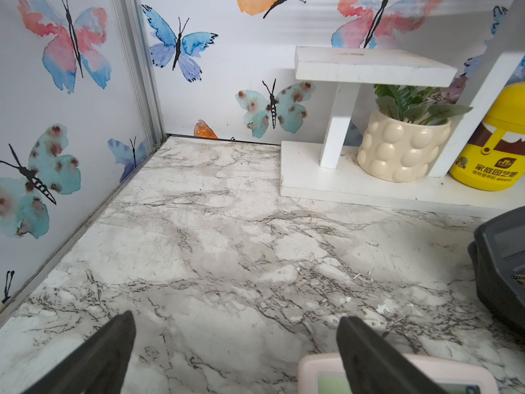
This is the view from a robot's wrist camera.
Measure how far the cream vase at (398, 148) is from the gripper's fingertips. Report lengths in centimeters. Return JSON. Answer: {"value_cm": 32.2}
